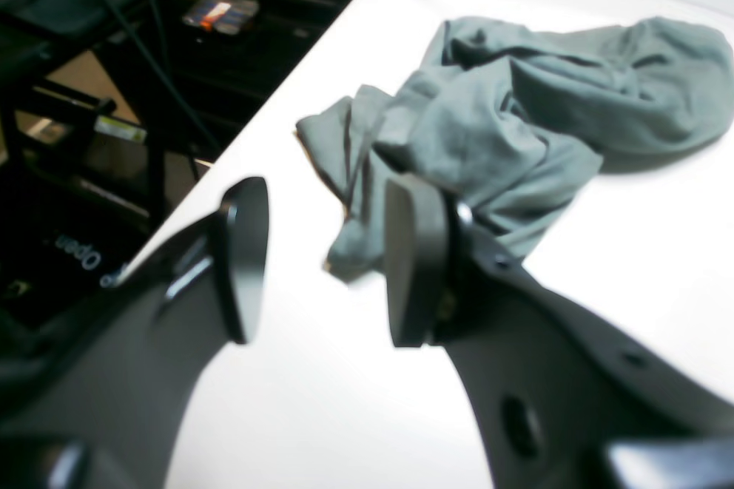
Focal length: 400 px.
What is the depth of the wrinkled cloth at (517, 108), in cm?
30.1
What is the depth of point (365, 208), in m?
0.298
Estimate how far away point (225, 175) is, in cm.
37.1
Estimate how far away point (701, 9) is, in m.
0.427
